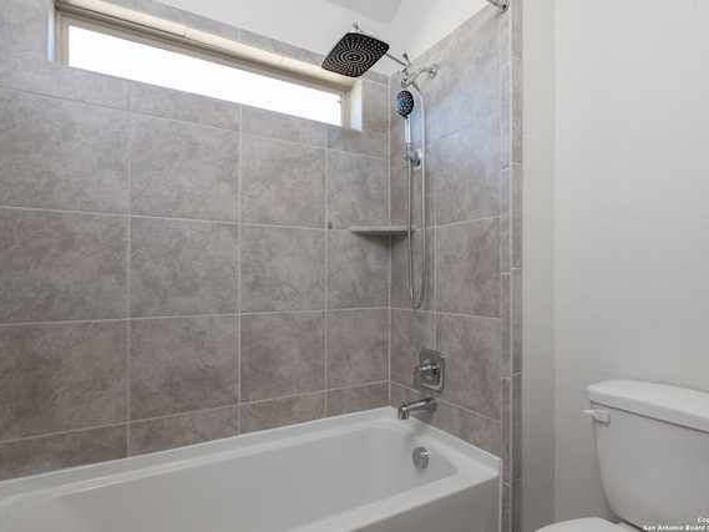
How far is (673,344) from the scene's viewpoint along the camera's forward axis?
3.71 feet

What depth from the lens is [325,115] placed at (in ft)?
6.30

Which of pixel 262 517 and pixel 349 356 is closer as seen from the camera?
pixel 262 517

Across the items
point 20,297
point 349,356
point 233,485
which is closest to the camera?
point 20,297

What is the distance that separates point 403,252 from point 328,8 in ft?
3.94

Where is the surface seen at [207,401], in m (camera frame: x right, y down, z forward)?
(-0.58, 0.54, 1.50)

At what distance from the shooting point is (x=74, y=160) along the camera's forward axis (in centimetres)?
129

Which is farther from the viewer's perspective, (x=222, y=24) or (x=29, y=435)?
(x=222, y=24)

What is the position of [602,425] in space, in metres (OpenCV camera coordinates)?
(0.73, 0.47, 1.13)

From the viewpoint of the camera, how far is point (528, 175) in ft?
4.52

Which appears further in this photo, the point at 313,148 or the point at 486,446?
the point at 313,148

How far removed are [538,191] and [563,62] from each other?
1.63ft

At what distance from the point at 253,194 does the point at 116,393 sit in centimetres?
90

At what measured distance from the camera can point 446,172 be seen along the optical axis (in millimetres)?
1593

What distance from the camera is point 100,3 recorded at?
54.2 inches

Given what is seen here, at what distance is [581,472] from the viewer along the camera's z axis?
4.41ft

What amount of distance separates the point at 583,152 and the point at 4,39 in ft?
6.45

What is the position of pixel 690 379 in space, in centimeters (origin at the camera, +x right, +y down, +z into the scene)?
(96, 32, 109)

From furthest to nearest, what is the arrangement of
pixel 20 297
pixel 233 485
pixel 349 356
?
pixel 349 356
pixel 233 485
pixel 20 297

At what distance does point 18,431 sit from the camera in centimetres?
122

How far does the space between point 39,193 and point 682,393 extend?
2.03 m

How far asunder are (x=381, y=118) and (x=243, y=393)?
1441 mm

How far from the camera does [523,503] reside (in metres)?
1.35
